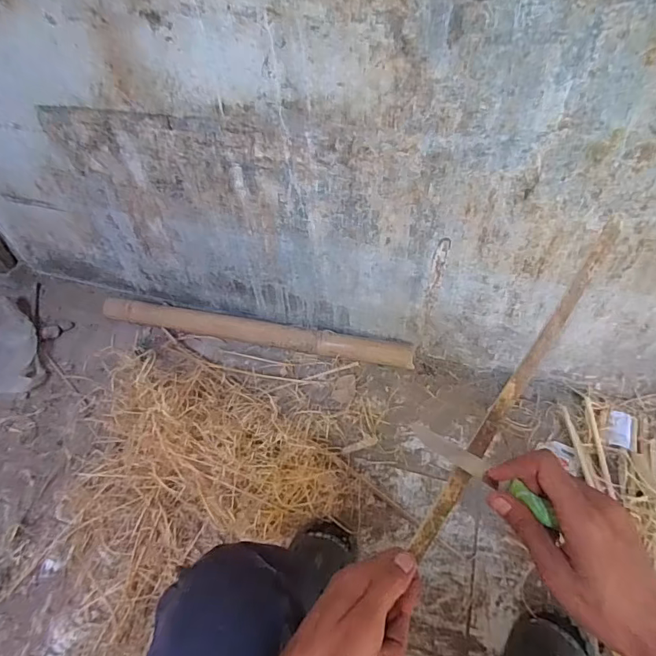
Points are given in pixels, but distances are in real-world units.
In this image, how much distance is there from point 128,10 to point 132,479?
0.88 meters

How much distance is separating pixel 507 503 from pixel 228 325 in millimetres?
1009

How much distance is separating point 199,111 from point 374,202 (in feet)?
1.20

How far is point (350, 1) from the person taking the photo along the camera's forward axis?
1.947ft

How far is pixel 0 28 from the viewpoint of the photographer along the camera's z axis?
2.631ft

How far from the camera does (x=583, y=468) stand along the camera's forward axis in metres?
0.94

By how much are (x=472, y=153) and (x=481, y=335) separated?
0.48m

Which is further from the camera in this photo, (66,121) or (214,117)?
(66,121)

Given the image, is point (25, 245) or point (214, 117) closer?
point (214, 117)

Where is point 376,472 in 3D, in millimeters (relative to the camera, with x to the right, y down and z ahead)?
(109, 322, 1013)

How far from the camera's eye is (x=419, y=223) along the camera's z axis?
2.813ft

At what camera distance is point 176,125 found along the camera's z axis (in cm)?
84.7

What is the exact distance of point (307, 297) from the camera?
1.15 meters

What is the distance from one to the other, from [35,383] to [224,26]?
1.03 m

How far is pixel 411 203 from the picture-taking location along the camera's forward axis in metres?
0.83

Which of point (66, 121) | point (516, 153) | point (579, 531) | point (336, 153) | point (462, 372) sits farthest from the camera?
point (462, 372)

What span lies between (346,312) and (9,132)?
893mm

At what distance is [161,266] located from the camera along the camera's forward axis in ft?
4.07

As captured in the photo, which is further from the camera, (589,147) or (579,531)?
(589,147)

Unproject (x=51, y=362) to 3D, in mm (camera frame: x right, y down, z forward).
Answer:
(-757, 92, 1237)

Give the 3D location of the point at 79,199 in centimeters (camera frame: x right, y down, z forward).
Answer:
(-62.1, -32.2, 110.6)

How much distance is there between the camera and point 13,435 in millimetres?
1153

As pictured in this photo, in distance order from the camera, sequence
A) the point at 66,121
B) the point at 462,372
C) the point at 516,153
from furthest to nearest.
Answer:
the point at 462,372, the point at 66,121, the point at 516,153
